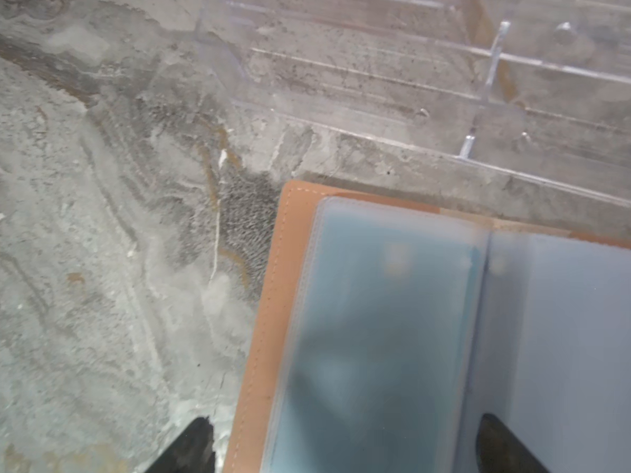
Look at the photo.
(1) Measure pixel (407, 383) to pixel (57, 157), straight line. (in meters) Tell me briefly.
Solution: The vector from pixel (407, 383) to pixel (57, 157) has a length of 0.180 meters.
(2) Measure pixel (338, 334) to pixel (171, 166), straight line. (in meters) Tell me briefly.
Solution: The vector from pixel (338, 334) to pixel (171, 166) has a length of 0.100 meters.
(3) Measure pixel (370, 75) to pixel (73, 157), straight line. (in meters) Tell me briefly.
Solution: The vector from pixel (370, 75) to pixel (73, 157) has a length of 0.139 meters.
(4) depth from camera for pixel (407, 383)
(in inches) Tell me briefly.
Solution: Looking through the camera, pixel (407, 383) is about 4.4 inches away.
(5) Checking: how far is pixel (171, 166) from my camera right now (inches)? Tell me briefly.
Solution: In this image, the depth of pixel (171, 166) is roughly 6.3 inches.
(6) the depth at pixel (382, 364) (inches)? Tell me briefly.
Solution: Along the camera's viewing axis, pixel (382, 364) is 4.5 inches out.
